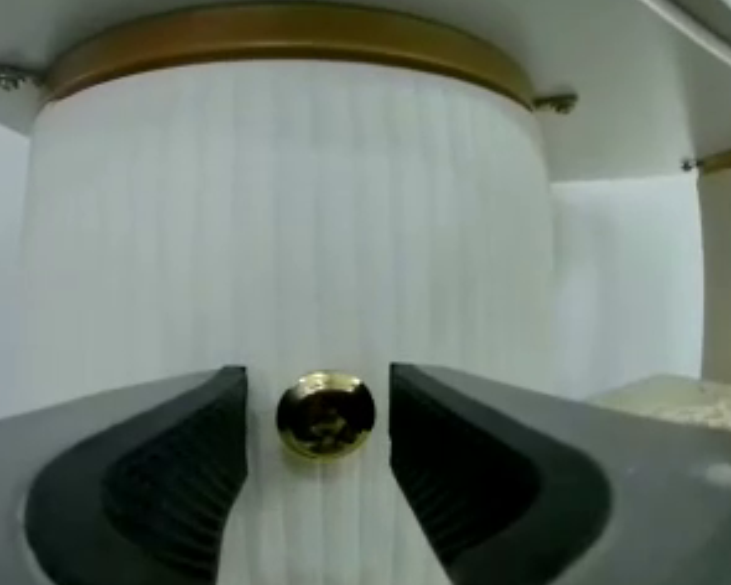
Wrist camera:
Query: Would the point at (x=301, y=234) be more than 0.06 m from the camera in this shot?
Result: yes
Query: How far is the point at (x=536, y=145) to the point at (x=301, y=234) in meters? Tell me briefly.
Result: My estimate is 0.118 m.
Query: Which is closer to where the photo was taken from, the point at (x=400, y=263) or the point at (x=536, y=145)? Tell me briefly.
Result: I'd say the point at (x=400, y=263).
Query: How much distance separates the camera from the point at (x=55, y=293) in meters? Tell me briefly.
Result: Its depth is about 0.118 m.
Query: At what distance from the camera does the point at (x=657, y=16) appear in meters? Tell me briefly.
Result: About 0.117 m from the camera.
Query: What's the distance to the point at (x=278, y=298) from the camera position in meters? Tell me briefly.
Result: Looks like 0.114 m.
Query: In this picture, how far from the camera is the point at (x=491, y=313) in meters? Tell me briefly.
Result: The point at (x=491, y=313) sits about 0.140 m away.
